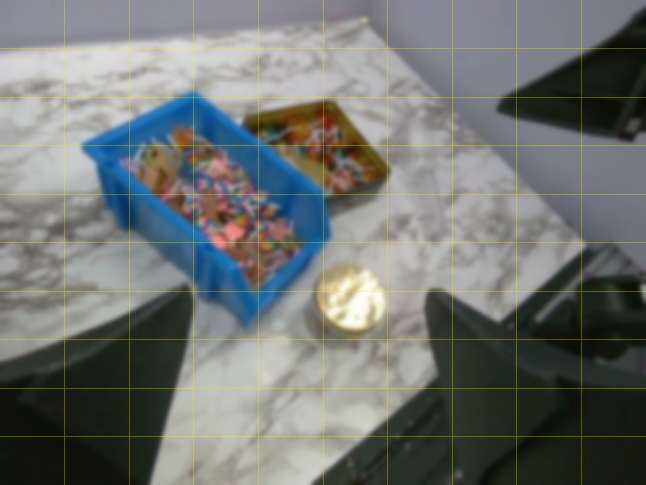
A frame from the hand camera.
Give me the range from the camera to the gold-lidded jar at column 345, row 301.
The camera is 437 mm from the gold-lidded jar at column 345, row 301.
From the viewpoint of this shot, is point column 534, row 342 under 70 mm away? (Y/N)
N
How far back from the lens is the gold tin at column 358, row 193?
Roughly 575 mm from the viewpoint.
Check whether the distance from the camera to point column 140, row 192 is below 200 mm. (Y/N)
N
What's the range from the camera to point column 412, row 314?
Looks like 534 mm.
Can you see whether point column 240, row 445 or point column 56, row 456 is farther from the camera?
Point column 240, row 445 is the farther one.
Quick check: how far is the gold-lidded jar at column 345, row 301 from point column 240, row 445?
179 mm
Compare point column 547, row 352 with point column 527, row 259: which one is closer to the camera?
Point column 547, row 352 is closer to the camera.
